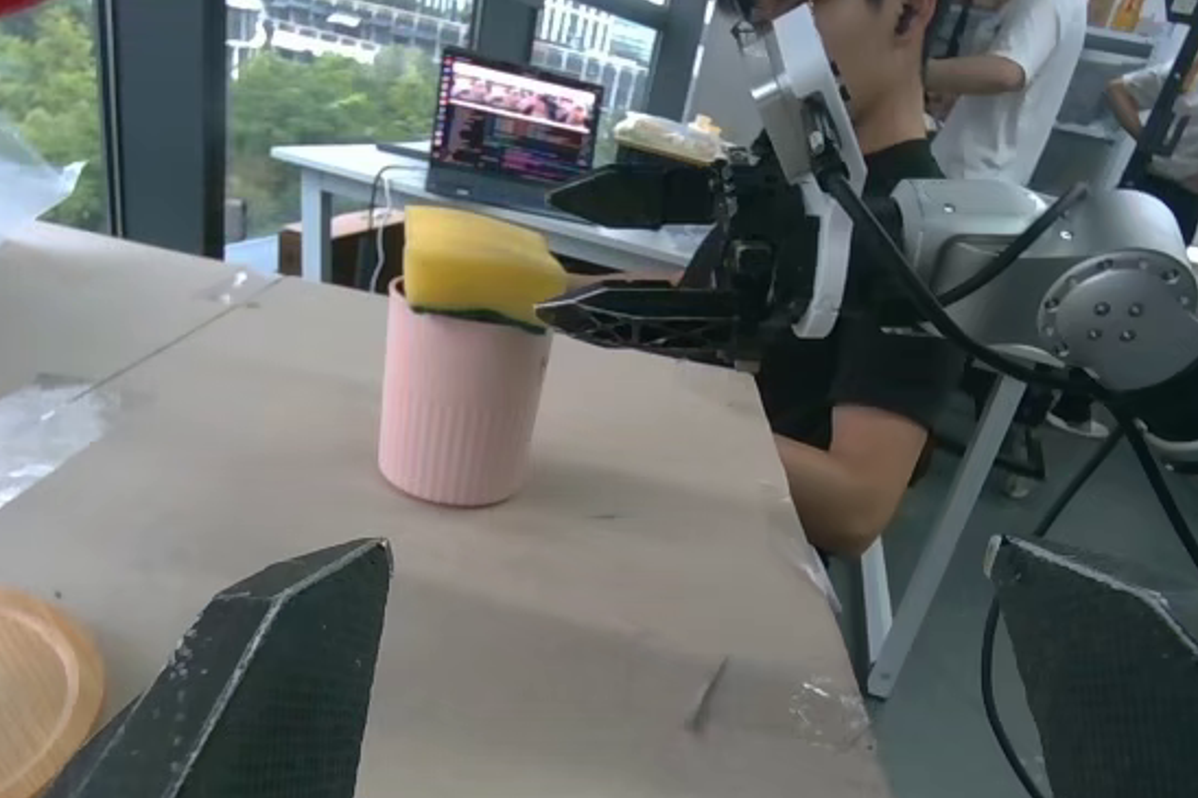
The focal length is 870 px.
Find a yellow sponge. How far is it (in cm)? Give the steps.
Position in the image: (471, 265)
Edges: (404, 255), (565, 278)
Size in pixels = sqrt((565 - 404)^2 + (278 - 255)^2) = 163 px
True size ≈ 6.6 cm
Distance = focal length * true size / size in pixels = 870 * 6.6 / 163 = 35.2 cm
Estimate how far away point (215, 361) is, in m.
0.51
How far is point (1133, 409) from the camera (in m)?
0.35
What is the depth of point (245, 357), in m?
0.52
